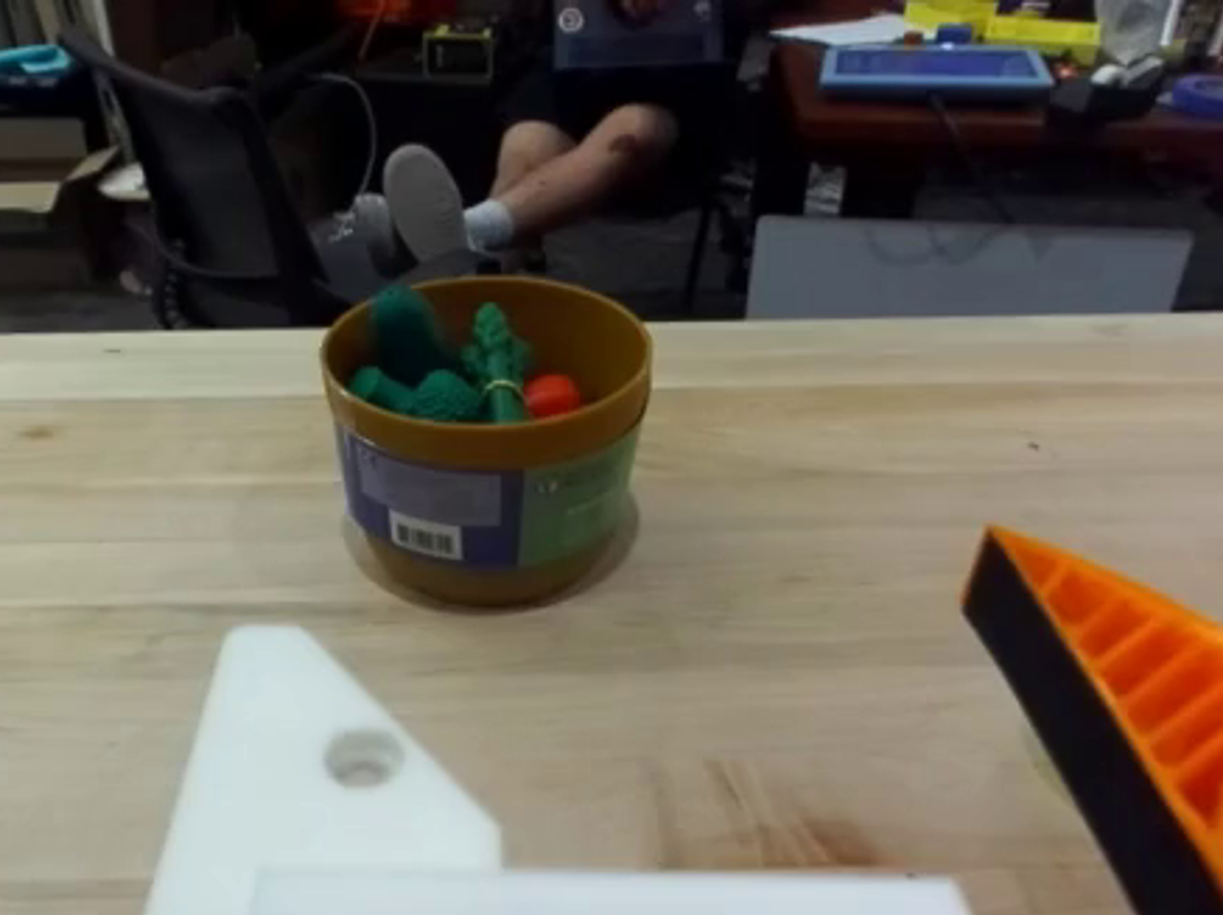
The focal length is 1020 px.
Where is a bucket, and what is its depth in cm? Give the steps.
Position in the image: (485, 502)
Edge pixels: (337, 440), (636, 440)
Size in the image = 636 - 337 = 299 px
Physical size ≈ 12.1 cm
Distance from the camera = focal length * physical size / size in the image = 1020 * 12.1 / 299 = 41.3 cm
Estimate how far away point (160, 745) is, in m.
0.38
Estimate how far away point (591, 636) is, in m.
0.43
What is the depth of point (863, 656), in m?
0.41
